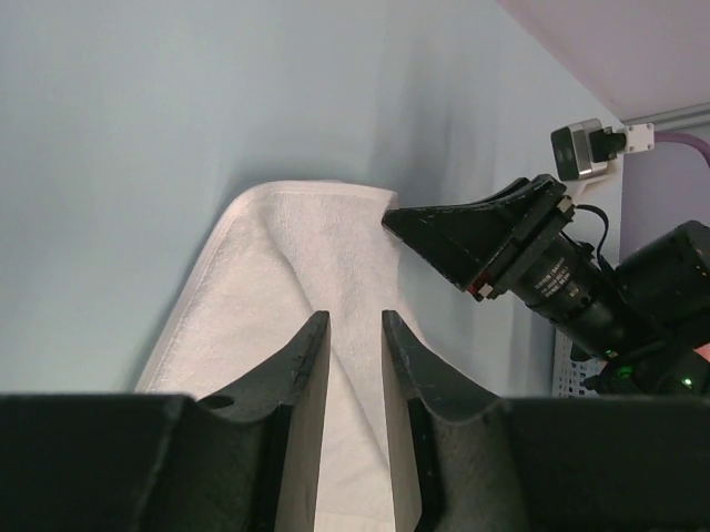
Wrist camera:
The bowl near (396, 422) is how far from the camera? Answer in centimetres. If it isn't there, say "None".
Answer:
None
Find the towel and give the pixel. If it isn't there, say "None".
Answer:
(266, 277)
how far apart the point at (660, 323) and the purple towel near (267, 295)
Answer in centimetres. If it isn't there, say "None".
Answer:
None
